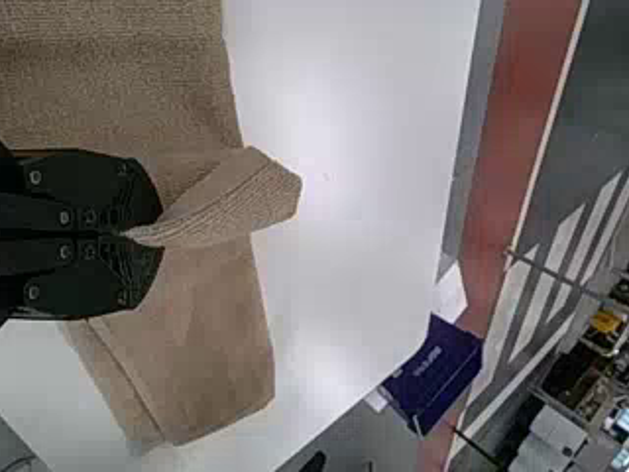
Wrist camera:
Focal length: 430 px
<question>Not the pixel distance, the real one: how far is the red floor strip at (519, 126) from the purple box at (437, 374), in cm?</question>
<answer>159.2 centimetres.</answer>
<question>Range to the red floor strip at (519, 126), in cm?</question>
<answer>262.5 centimetres.</answer>
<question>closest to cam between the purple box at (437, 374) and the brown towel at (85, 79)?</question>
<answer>The brown towel.</answer>
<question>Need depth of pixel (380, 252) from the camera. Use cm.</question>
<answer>59.7 centimetres.</answer>
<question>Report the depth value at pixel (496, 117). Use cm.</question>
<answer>242.0 centimetres.</answer>
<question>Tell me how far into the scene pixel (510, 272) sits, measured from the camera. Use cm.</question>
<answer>366.8 centimetres.</answer>
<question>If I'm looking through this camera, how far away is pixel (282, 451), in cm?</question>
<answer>67.5 centimetres.</answer>
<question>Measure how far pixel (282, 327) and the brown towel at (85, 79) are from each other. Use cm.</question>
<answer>35.4 centimetres.</answer>
